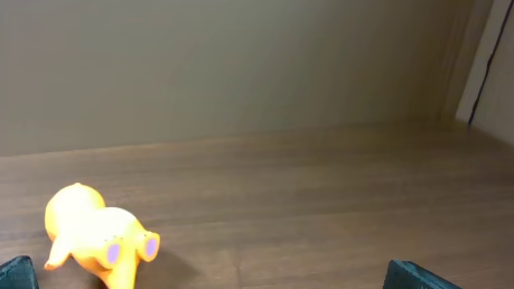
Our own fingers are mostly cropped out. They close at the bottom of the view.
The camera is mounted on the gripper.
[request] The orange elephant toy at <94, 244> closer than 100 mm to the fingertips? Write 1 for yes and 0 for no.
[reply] 0
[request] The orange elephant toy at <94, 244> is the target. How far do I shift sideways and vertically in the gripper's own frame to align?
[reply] left 107 mm, down 135 mm
